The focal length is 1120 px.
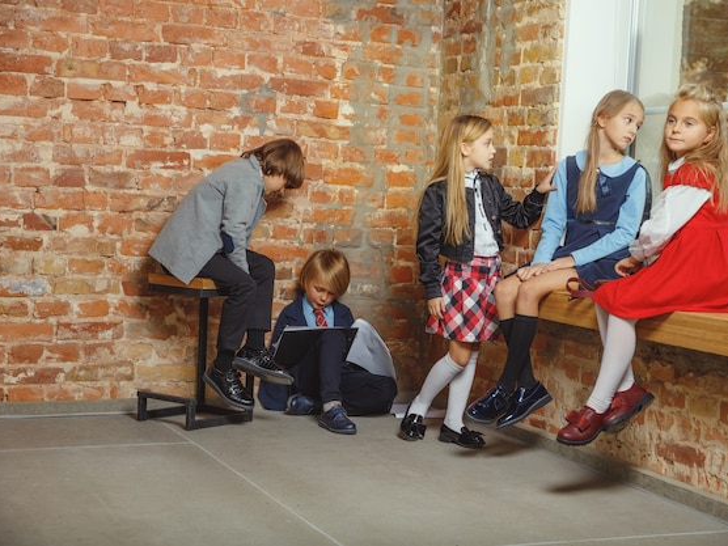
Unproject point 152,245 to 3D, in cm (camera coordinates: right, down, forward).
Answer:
(-95, -12, 502)

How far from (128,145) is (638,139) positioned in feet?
7.55

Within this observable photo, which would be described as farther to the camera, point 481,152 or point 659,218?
point 481,152

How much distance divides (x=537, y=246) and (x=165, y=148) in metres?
1.81

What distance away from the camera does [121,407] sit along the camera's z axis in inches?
207

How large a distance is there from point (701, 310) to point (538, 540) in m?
0.96

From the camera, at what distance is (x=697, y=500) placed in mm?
3915

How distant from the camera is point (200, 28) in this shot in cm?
527

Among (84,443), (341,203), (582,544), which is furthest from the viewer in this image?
(341,203)

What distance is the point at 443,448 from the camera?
470 centimetres

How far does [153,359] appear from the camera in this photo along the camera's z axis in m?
5.31

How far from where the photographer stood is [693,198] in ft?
12.3

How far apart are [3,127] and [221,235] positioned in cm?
109

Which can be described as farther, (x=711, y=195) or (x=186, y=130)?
(x=186, y=130)

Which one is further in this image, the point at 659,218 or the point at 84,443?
the point at 84,443

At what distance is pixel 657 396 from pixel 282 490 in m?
1.44

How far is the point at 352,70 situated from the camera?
5.60 meters

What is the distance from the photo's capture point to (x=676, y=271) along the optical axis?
12.3ft

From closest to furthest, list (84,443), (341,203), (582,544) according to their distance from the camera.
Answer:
(582,544), (84,443), (341,203)

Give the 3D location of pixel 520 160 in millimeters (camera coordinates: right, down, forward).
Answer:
(702, -505, 4997)

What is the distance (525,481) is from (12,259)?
2483mm

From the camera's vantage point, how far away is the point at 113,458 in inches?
170

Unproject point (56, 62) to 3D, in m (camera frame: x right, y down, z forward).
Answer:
(-1.38, -0.95, 5.04)
